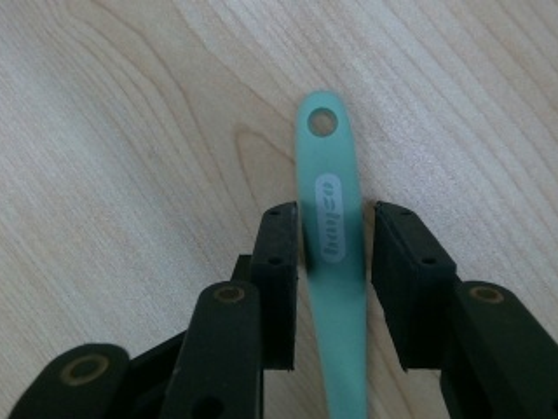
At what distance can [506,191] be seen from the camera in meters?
0.104

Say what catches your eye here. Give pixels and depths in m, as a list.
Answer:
- teal utensil handle (330, 201): 0.089 m

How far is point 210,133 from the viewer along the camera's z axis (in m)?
0.112

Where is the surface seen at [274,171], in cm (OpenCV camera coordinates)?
(-0.1, -1.1, 11.2)

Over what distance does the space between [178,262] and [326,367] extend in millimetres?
54

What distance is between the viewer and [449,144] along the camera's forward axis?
10.5cm

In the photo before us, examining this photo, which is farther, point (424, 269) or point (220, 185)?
point (220, 185)

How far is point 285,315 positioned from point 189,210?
5.6 cm

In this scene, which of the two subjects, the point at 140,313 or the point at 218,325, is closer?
the point at 218,325

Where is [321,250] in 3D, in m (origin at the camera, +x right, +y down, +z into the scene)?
(0.010, 0.010, 0.091)

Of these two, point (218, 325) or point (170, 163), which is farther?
point (170, 163)

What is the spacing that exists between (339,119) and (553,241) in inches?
2.83

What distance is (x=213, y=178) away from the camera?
11.4 centimetres

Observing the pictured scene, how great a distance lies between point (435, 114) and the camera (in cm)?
10.4

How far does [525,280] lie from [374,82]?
73 millimetres

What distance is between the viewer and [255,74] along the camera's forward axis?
0.109 m

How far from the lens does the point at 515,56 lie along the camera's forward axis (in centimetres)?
9.9

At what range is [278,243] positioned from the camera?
0.076 metres
